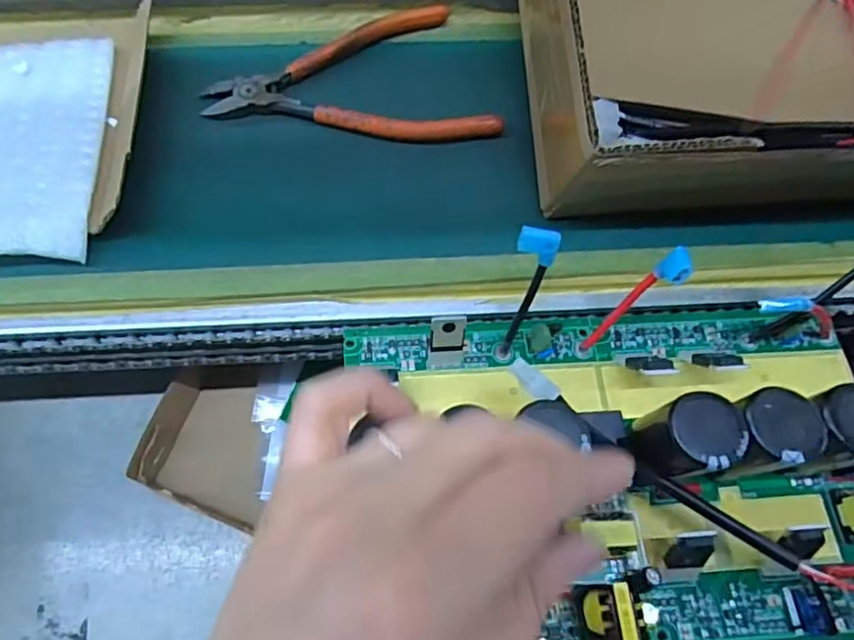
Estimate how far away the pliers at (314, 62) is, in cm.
33.6
